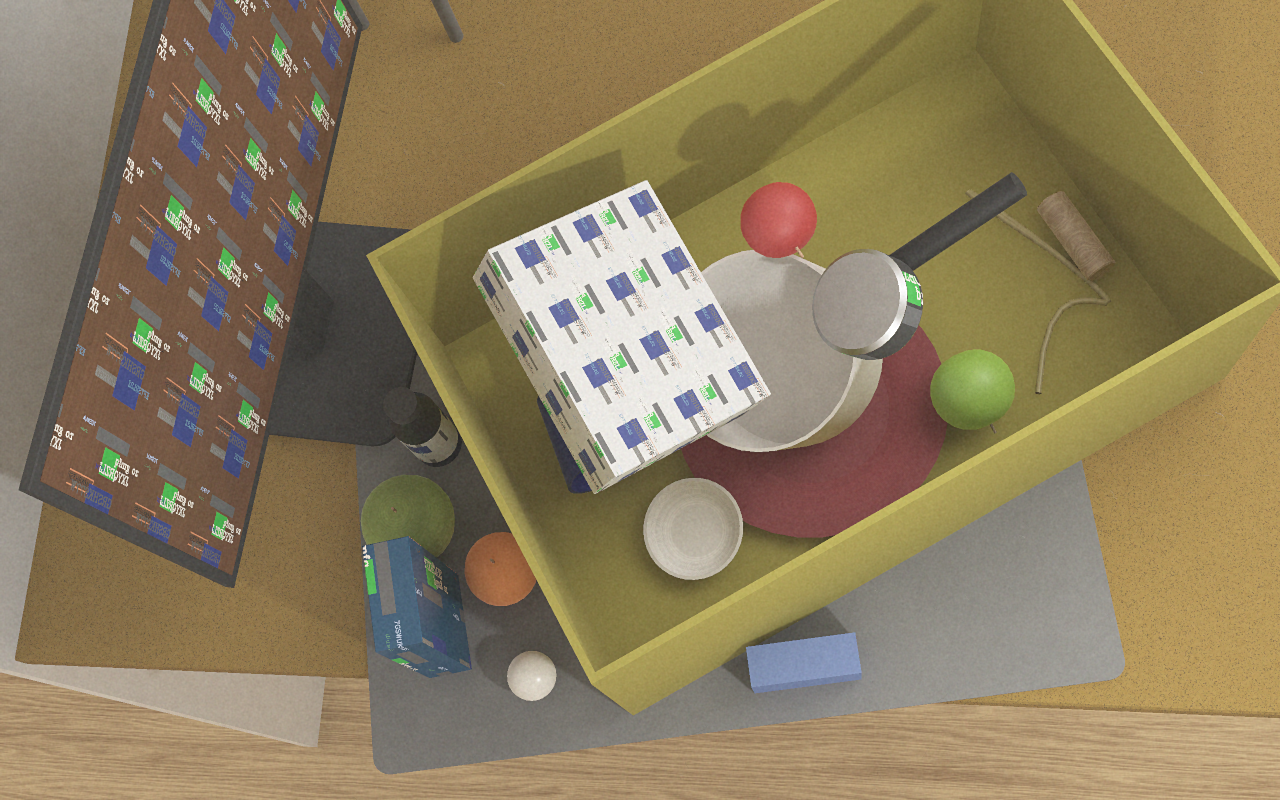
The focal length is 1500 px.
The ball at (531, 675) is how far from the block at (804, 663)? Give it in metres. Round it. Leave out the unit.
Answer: 0.2
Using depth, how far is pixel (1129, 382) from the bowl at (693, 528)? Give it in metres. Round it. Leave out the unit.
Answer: 0.4
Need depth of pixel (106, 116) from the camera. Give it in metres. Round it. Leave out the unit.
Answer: 1.6
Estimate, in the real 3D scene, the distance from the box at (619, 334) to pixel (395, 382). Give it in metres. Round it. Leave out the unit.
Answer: 0.3
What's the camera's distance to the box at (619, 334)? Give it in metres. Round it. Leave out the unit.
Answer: 1.2
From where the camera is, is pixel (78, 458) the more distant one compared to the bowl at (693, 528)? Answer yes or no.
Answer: no
